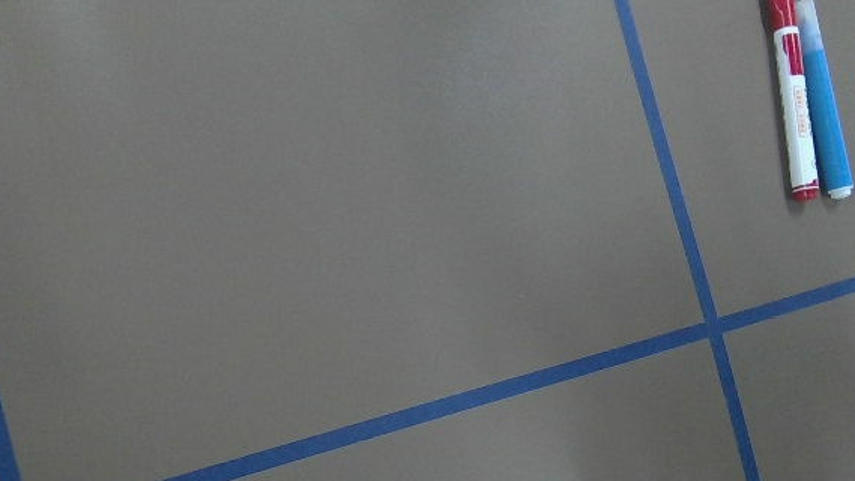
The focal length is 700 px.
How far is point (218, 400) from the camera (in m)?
0.36
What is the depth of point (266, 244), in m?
0.37
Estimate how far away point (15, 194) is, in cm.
34.5
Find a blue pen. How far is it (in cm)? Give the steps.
Position in the image: (828, 133)
Edges: (800, 0), (840, 197)
Size in the image = √((840 - 800)² + (197 - 0)²) = 201 px
Physical size ≈ 13.4 cm
Distance from the camera = focal length × physical size / size in the image = 700 × 13.4 / 201 = 46.7 cm
